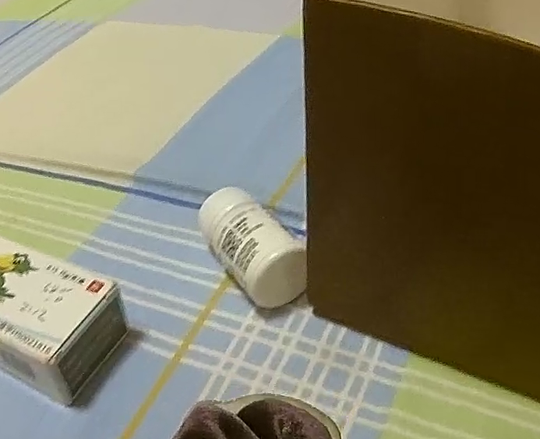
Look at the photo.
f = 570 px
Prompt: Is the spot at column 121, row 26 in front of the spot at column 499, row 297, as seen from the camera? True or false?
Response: False.

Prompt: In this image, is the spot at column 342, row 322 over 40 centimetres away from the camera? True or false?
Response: False.

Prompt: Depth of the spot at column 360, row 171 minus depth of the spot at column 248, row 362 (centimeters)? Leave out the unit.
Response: -3.8

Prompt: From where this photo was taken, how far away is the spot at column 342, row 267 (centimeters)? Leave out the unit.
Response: 18.8

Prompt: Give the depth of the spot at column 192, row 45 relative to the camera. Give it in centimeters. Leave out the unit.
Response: 38.3

